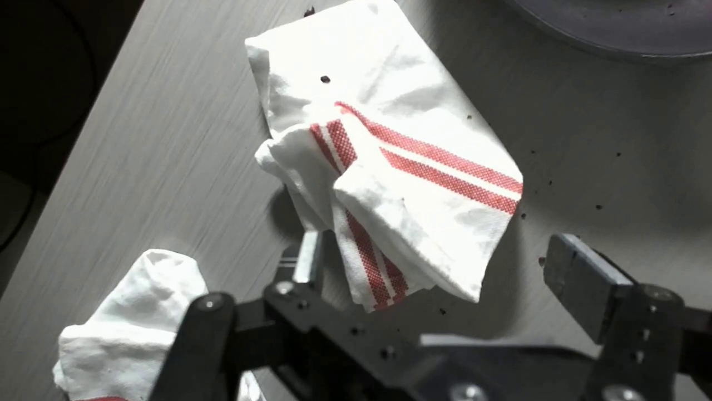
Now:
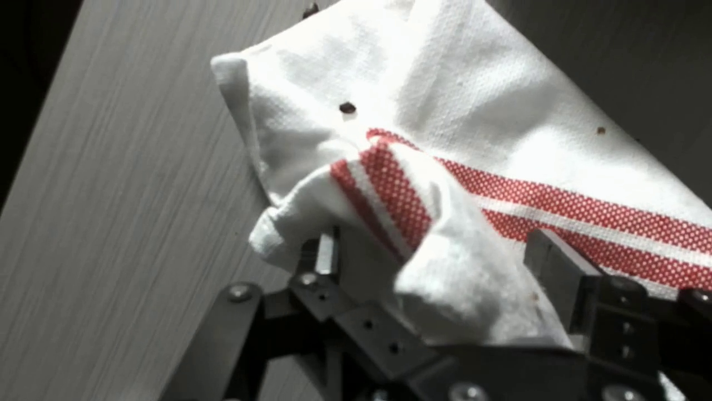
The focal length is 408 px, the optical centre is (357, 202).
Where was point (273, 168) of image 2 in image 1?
[275, 115]
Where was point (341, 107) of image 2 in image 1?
[322, 78]
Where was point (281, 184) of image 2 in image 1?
[279, 125]
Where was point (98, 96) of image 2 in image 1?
[162, 44]
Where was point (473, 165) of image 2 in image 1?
[395, 128]
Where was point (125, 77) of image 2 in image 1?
[182, 34]
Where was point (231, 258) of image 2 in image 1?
[241, 162]
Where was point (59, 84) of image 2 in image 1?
[136, 31]
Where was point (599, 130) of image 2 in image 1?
[468, 116]
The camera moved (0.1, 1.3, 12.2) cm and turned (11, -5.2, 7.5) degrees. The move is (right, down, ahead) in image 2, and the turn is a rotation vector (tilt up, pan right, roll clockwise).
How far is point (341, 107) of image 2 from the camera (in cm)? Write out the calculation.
Same point in image 1: (322, 78)
Lens distortion: small
Corrected for the turn = (322, 78) rotated by (-11, 5.2, -7.5) degrees = (350, 163)
Parallax in y = 163 - 107 = 56 px
Pixels from centre = 163 - 202 = -39 px
Depth = (focal length * move down - pixels from centre * move ahead) / parallax = (408 * 1.3 - (-39) * 12.2) / 56 = (530.4 - (-475.8)) / 56 = 1006.2 / 56 = 18.0 cm
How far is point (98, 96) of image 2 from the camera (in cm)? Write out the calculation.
Same point in image 1: (162, 44)
Lens distortion: small
Corrected for the turn = (162, 44) rotated by (-11, 5.2, -7.5) degrees = (201, 155)
Parallax in x = 201 - 98 = 103 px
Pixels from centre = 201 - 357 = -156 px
Depth = (focal length * move right - pixels from centre * move ahead) / parallax = (408 * 0.1 - (-156) * 12.2) / 103 = (40.8 - (-1903.2)) / 103 = 1944 / 103 = 18.9 cm
